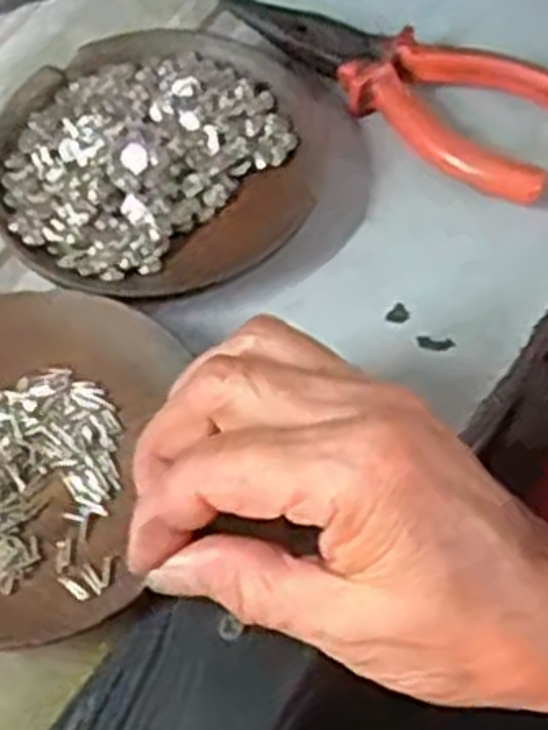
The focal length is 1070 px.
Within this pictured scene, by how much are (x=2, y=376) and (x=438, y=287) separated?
14.3cm

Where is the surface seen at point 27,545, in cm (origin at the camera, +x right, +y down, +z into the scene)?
(-7.0, 5.1, 29.8)

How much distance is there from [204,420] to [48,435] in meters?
0.068

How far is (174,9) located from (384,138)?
0.360 ft

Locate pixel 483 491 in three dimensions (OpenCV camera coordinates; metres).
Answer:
(0.049, 0.030, 0.252)

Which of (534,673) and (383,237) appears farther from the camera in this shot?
(383,237)

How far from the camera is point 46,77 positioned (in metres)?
0.391

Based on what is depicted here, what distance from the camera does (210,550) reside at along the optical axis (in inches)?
10.59

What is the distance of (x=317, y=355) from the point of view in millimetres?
280

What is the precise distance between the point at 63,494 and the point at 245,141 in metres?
0.141

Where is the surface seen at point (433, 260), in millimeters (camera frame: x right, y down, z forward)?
(53, -35, 360)

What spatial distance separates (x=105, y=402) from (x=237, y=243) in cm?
7.4

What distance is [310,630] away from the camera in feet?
0.842

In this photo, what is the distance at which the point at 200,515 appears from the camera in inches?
10.21

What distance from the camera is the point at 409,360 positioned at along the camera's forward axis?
0.339 meters

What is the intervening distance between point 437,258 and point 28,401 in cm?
14.2

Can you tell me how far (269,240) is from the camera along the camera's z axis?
362 millimetres

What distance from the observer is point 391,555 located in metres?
0.242

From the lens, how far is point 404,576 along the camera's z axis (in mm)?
242
